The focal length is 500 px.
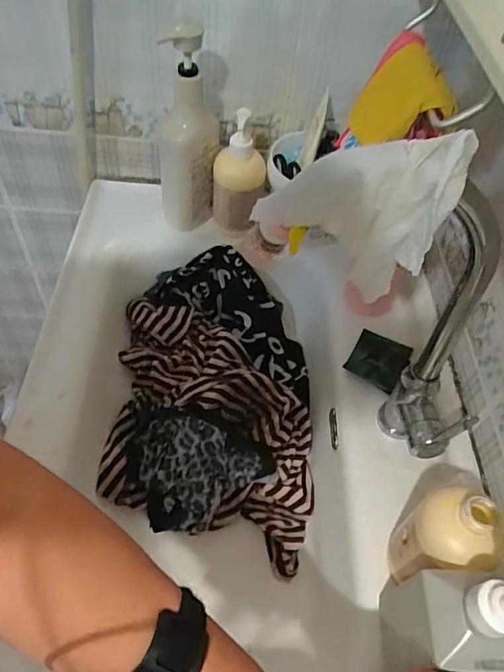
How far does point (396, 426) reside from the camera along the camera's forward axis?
571mm

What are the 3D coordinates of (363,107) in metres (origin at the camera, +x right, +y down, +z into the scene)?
(0.115, -0.236, 0.518)

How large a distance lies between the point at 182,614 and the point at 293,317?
543 mm

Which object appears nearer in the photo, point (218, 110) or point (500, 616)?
point (500, 616)

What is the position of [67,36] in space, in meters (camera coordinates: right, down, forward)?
(-0.240, -0.390, 0.655)

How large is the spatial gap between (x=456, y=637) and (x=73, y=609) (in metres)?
0.247

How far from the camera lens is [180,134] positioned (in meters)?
0.693

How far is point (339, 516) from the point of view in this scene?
62.9 cm

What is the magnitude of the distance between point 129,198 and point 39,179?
178 mm

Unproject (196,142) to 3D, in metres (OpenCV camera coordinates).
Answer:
(-0.074, -0.261, 0.677)

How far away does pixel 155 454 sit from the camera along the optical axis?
62.1 centimetres

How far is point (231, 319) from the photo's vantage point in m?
0.803

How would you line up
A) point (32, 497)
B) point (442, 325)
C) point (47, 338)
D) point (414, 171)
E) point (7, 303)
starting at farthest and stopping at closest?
point (7, 303) → point (47, 338) → point (442, 325) → point (414, 171) → point (32, 497)

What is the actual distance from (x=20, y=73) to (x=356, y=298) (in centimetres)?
56.8

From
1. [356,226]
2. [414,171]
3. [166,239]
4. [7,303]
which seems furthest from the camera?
[7,303]

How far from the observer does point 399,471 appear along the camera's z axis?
1.796 ft

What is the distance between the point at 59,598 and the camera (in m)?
0.283

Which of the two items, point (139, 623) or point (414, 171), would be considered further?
point (414, 171)

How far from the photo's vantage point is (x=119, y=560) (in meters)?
0.307

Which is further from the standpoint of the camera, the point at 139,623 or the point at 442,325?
the point at 442,325

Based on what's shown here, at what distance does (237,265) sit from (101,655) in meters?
0.557

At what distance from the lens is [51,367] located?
0.611 m

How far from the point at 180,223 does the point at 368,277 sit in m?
0.456
